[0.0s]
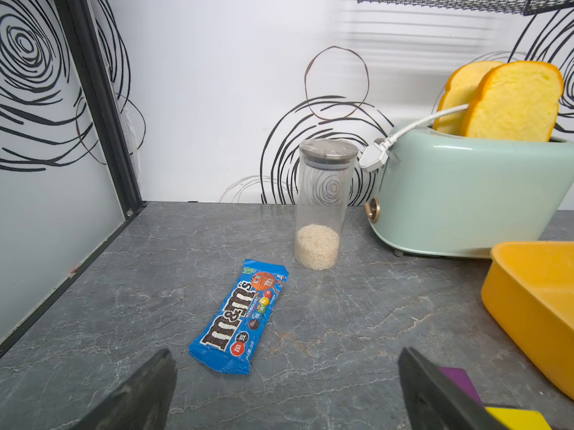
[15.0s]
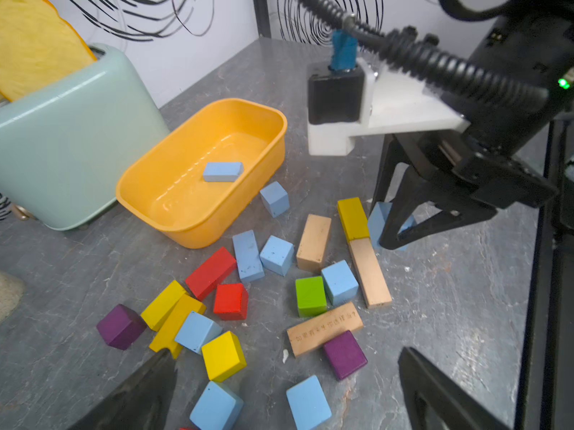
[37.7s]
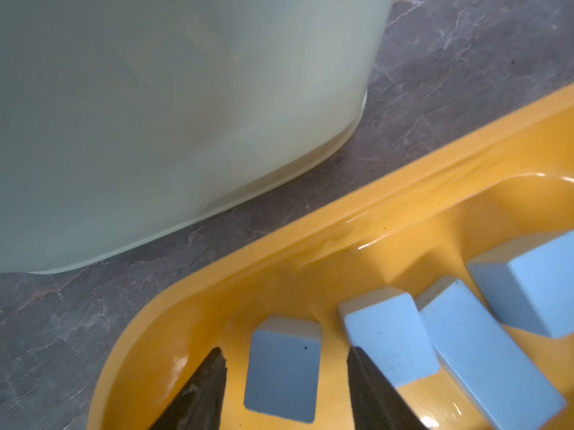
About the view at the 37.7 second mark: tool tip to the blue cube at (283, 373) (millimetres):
11
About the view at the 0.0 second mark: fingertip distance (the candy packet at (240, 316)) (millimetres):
171
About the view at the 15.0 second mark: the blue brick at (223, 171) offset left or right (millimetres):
101 left
